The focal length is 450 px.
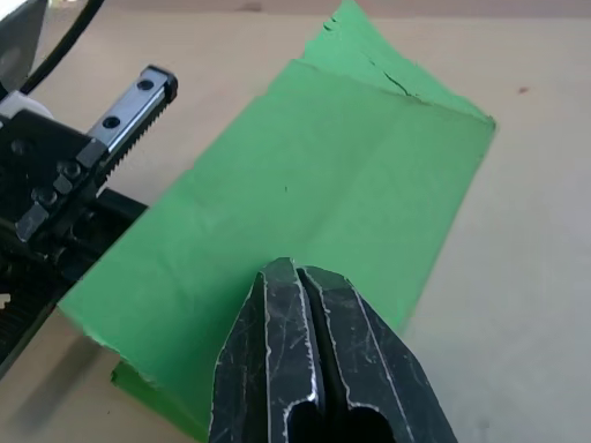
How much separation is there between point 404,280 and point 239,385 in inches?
2.96

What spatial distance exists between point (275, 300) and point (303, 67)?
10.0 centimetres

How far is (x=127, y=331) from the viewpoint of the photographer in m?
0.10

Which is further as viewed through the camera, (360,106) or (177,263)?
(360,106)

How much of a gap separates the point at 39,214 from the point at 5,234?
0.036 ft

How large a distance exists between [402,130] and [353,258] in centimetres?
5.3

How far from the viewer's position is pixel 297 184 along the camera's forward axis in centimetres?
12.6

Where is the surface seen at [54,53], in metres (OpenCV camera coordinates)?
(-0.099, -0.069, 0.179)

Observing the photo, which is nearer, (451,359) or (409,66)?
(451,359)

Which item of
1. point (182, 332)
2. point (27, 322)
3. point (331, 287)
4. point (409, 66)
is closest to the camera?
point (331, 287)

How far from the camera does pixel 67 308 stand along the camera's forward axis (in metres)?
0.10

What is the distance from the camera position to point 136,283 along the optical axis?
0.10 meters

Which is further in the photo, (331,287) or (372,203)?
(372,203)

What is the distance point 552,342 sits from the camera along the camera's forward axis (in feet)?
0.36

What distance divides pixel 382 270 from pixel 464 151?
0.192 ft

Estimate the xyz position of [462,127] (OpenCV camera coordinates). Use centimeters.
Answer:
(5.9, -3.4, 16.4)

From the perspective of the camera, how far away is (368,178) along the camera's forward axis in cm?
13.9

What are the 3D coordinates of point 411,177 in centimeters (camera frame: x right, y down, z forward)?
(3.7, -1.4, 14.5)

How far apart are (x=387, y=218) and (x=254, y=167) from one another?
42mm

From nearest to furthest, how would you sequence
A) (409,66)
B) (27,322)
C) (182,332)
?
1. (182,332)
2. (27,322)
3. (409,66)

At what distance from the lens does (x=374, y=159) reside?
0.468 feet

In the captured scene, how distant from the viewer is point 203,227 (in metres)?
0.11

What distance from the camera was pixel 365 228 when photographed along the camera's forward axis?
132 mm
